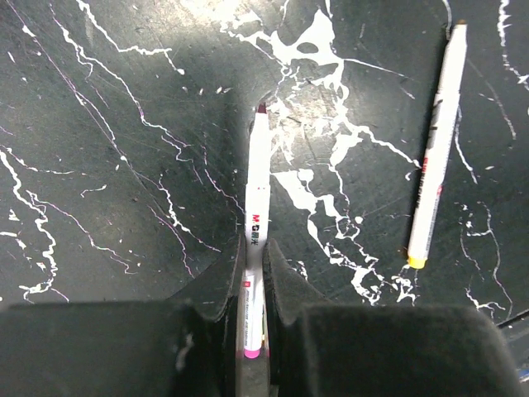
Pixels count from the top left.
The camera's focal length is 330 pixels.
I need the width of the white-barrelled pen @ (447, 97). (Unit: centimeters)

1.1

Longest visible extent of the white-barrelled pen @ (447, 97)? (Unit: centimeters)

13.0

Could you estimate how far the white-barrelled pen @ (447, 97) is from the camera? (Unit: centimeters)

15.3

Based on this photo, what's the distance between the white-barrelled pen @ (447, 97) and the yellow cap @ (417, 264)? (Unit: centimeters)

9.5

